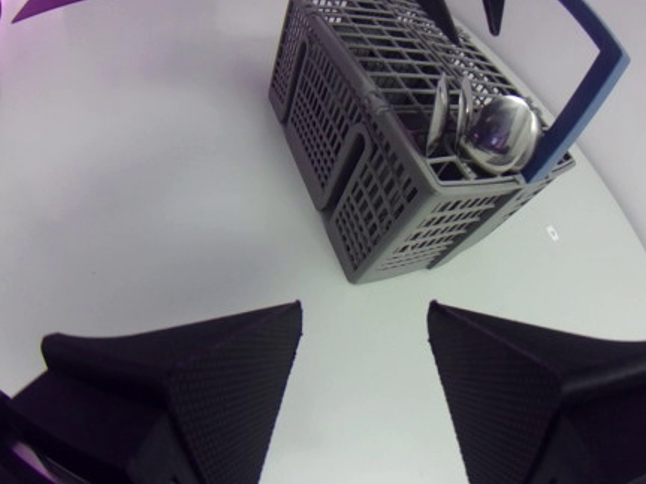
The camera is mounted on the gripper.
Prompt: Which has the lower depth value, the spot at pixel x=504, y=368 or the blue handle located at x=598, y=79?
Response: The nearer one is the spot at pixel x=504, y=368.

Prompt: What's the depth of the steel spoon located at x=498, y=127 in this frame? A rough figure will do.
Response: It's roughly 0.13 m from the lens.

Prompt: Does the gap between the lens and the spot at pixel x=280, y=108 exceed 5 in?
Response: Yes

